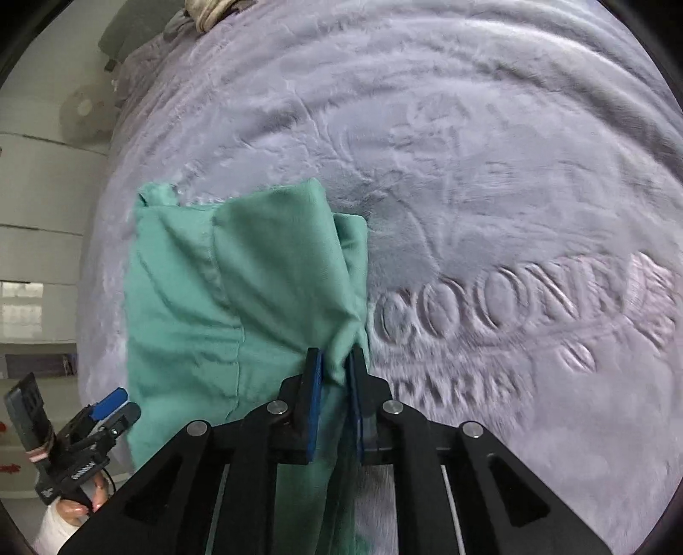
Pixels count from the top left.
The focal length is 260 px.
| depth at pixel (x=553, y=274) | 0.081 meters |
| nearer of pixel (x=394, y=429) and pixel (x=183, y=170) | pixel (x=394, y=429) |
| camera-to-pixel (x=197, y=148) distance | 0.222 meters |
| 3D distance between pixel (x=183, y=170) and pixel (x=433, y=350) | 0.289 meters |
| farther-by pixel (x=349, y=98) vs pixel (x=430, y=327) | 0.028 meters |
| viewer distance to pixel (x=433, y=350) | 0.104 meters |
